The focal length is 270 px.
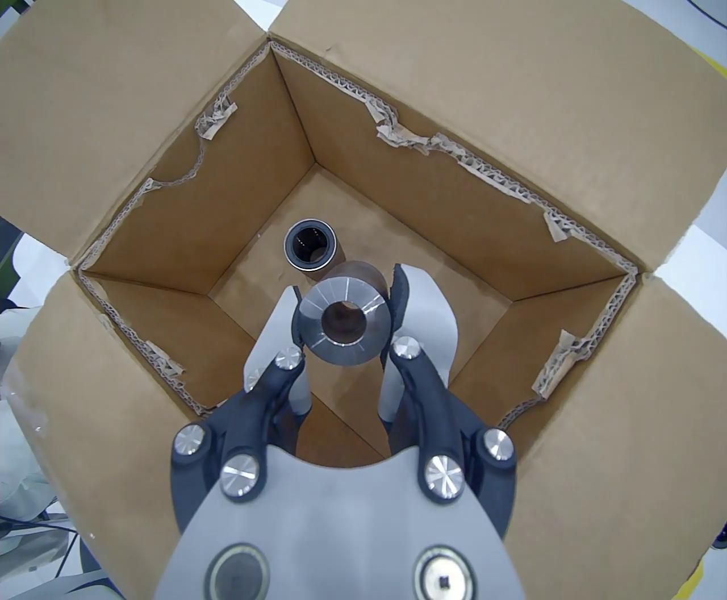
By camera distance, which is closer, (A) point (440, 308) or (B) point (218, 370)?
(A) point (440, 308)

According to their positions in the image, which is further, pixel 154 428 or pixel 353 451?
pixel 353 451

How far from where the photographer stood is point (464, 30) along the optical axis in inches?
6.18

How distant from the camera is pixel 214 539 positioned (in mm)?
50

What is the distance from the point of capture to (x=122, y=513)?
15.3 cm

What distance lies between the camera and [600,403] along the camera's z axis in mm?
133

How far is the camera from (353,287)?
0.319 ft

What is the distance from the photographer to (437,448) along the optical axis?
6.3 centimetres

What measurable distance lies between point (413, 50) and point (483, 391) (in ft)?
0.815

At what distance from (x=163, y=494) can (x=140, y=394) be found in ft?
0.203

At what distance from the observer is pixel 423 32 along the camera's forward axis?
0.163m

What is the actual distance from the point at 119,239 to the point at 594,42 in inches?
13.67

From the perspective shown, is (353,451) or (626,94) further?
(353,451)

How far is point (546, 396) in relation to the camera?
143mm

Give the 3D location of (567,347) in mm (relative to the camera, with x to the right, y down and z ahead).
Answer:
(122, 33, 147)

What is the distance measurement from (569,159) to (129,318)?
11.85 inches

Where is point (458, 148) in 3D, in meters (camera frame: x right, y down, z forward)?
(0.066, -0.089, 0.166)

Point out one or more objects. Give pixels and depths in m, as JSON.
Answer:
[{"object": "box", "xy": [431, 216], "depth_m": 0.256}]
